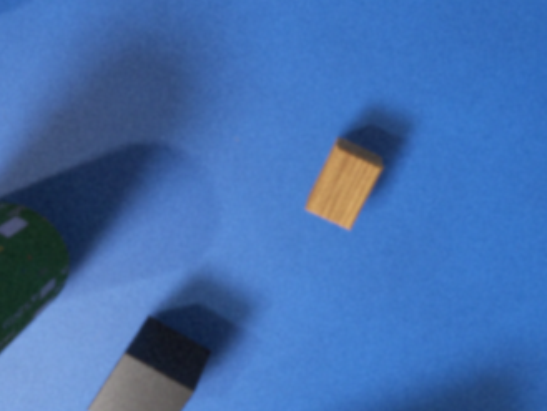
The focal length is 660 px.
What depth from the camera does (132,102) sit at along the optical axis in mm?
355

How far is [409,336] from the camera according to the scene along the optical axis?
37.8 centimetres

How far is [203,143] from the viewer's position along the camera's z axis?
0.358 m

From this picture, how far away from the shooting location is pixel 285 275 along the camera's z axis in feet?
1.231

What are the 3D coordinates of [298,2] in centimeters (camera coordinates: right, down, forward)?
(1.3, -10.2, 32.9)

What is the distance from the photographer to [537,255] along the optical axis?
1.161 feet

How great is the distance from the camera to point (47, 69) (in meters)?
0.355

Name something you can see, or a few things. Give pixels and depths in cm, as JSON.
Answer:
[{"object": "block", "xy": [344, 183], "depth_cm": 33.0}, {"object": "cube", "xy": [152, 381], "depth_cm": 35.6}]

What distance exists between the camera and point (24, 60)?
356 millimetres

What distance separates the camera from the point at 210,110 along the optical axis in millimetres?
352

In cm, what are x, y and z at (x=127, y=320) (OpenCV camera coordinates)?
(-8.3, 6.6, 39.5)
